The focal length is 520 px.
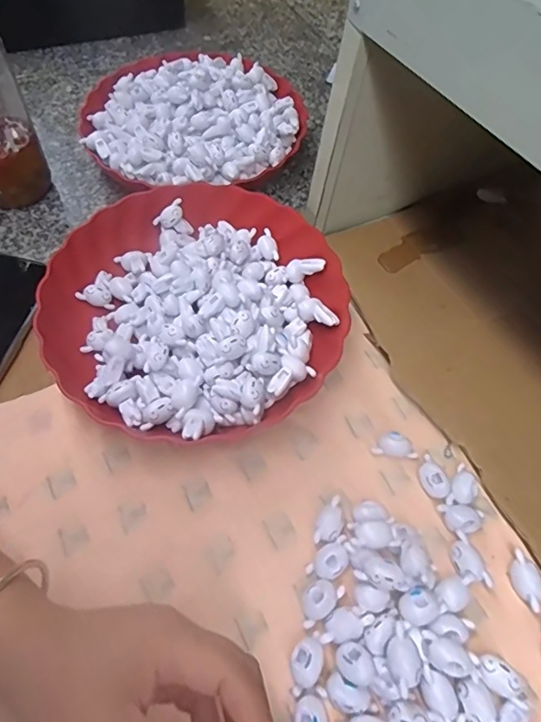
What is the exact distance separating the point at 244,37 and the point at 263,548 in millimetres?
668

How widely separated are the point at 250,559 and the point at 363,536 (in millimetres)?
76

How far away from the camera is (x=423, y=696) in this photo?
0.329 meters

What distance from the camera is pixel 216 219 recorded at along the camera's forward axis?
476 mm

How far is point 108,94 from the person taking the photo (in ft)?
1.750

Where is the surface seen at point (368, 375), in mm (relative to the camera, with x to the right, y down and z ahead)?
(79, 9, 440)

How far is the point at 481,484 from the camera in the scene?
393 mm

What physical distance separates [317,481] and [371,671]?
0.113 meters

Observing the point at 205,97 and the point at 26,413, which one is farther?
the point at 205,97

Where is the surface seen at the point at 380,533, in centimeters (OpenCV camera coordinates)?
(6.8, 10.6, 35.6)

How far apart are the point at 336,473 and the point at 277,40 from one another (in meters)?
0.612

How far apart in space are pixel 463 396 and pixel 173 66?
459mm

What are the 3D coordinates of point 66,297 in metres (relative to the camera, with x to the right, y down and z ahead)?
(-0.172, -0.054, 0.417)

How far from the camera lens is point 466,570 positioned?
36.2cm

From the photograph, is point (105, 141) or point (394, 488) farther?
point (105, 141)

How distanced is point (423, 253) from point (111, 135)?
1.073 feet

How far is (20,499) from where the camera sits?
1.191 ft

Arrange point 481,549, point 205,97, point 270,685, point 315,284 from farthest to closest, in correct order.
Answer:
point 205,97 → point 315,284 → point 481,549 → point 270,685

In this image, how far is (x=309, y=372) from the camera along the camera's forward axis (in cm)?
39.9

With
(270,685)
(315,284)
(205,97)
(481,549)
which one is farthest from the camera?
(205,97)

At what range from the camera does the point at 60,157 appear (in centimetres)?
53.8

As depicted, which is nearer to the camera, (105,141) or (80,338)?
(80,338)

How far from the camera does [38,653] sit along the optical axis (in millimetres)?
244
